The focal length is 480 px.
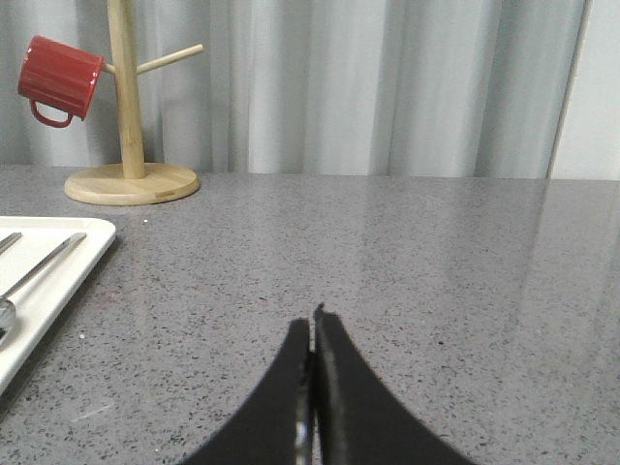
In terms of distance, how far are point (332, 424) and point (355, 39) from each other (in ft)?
1.988

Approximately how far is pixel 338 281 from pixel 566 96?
0.498 m

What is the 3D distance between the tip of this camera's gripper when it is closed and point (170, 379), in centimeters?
17.3

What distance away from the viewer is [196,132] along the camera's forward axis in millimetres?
649

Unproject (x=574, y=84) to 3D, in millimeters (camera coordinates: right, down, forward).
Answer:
(366, -186, 657)

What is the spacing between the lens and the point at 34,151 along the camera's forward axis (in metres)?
0.667

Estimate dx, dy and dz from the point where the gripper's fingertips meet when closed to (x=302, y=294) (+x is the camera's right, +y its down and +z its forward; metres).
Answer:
(-0.006, 0.023, 0.237)

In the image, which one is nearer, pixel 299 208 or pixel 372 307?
pixel 372 307

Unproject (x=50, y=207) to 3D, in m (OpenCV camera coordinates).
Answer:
(-0.266, -0.014, 0.500)

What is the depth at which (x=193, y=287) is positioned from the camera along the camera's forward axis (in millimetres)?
357

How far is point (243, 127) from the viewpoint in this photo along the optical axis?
0.658 m

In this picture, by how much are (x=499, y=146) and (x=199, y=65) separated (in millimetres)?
437

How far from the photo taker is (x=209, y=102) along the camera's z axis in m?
0.646

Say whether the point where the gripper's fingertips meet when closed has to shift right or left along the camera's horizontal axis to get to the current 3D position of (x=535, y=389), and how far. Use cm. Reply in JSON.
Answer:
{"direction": "right", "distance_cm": 12.4}

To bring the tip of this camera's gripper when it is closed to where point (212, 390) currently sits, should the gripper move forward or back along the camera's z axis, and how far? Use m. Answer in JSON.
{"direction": "forward", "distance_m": 0.137}

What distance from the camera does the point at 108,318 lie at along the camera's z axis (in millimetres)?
314

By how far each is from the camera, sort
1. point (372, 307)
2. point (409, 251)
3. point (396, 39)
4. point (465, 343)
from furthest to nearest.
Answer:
point (396, 39) > point (409, 251) > point (372, 307) > point (465, 343)

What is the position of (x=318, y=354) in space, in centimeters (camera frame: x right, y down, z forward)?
(0.2, 2.6, 9.3)

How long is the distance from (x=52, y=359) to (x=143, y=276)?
0.106 meters

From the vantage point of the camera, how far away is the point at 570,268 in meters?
0.423

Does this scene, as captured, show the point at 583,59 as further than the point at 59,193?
Yes

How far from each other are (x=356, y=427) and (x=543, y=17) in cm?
69.9

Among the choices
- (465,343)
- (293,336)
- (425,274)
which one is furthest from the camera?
(425,274)

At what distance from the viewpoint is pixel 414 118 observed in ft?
2.205

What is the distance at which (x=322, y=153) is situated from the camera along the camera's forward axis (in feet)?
2.227

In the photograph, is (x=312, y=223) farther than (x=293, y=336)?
Yes

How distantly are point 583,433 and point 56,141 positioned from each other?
0.663 meters
